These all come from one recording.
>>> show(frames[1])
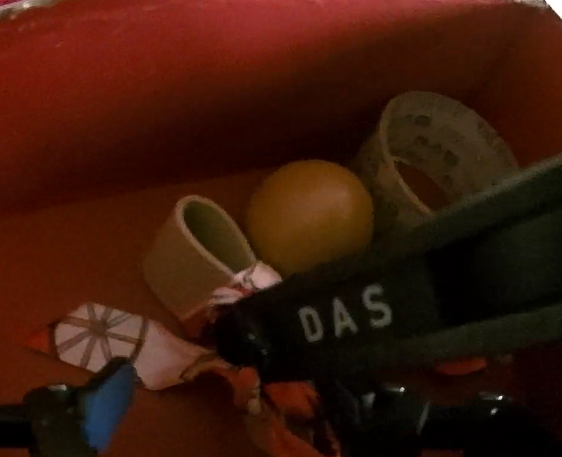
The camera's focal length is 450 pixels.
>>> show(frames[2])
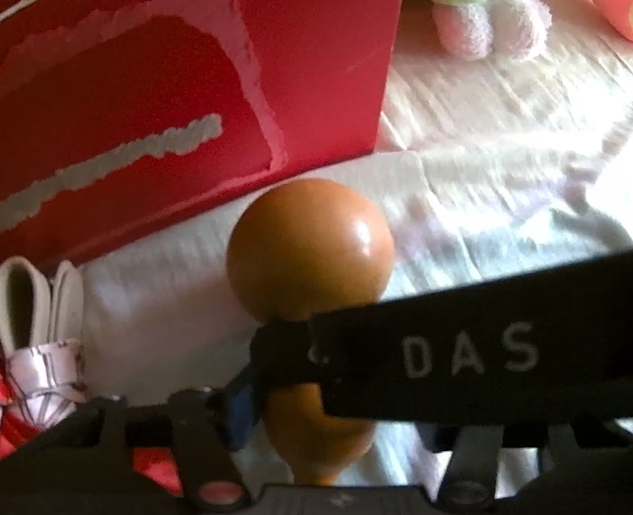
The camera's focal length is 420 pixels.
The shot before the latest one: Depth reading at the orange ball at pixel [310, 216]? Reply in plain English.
The orange ball at pixel [310, 216] sits about 171 millimetres away.
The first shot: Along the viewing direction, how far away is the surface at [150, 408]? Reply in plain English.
Looks like 172 millimetres.
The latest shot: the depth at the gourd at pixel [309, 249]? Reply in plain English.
I'd say 122 millimetres.
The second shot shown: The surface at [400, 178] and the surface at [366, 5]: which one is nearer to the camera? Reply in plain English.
Pretty sure it's the surface at [366, 5].
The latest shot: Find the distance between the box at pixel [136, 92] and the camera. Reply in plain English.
It's about 109 millimetres away.
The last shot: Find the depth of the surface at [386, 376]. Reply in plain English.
Somewhere near 59 millimetres.
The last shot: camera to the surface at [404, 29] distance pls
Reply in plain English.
I'd say 229 millimetres.
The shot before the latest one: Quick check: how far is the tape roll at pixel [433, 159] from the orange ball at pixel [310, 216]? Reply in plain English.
It's about 110 millimetres.
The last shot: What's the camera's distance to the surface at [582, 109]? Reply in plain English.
The camera is 206 millimetres from the surface at [582, 109].
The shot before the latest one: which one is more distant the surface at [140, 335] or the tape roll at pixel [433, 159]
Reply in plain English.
Looks like the tape roll at pixel [433, 159].
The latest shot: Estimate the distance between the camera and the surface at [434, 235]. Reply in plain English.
The depth is 179 millimetres.
